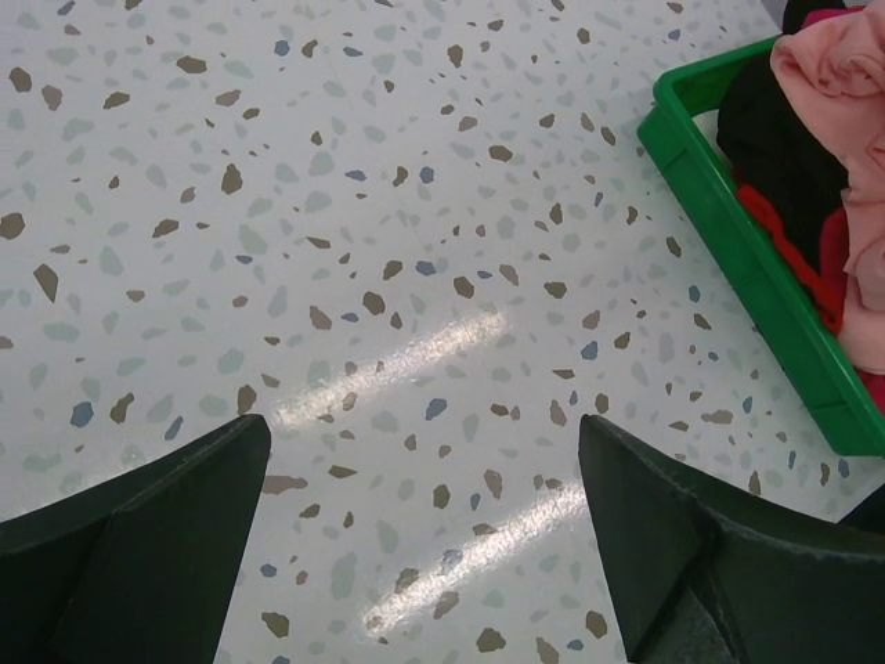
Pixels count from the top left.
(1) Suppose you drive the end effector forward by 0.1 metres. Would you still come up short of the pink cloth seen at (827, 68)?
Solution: Yes.
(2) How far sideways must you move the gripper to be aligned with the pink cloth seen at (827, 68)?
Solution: Right: 0.265 metres.
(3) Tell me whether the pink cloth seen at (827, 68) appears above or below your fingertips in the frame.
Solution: Above.
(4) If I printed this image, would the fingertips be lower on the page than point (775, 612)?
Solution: No.
